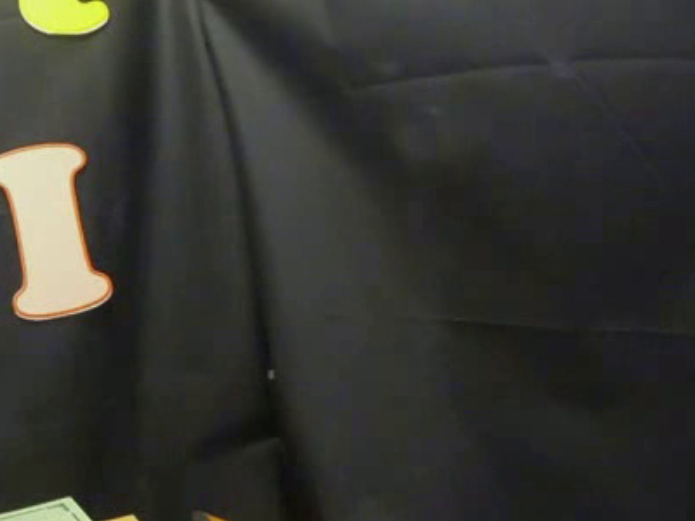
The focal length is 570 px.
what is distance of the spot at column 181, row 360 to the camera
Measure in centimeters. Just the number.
89.9

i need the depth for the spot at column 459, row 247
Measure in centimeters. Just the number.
80.0

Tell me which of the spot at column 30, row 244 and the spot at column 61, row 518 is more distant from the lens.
spot at column 30, row 244

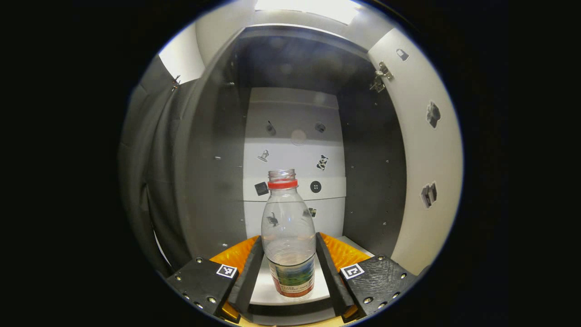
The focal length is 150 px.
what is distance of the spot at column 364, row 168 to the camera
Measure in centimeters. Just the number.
37.9

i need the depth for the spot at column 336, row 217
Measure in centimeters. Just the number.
49.1

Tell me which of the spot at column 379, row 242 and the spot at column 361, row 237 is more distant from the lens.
spot at column 361, row 237

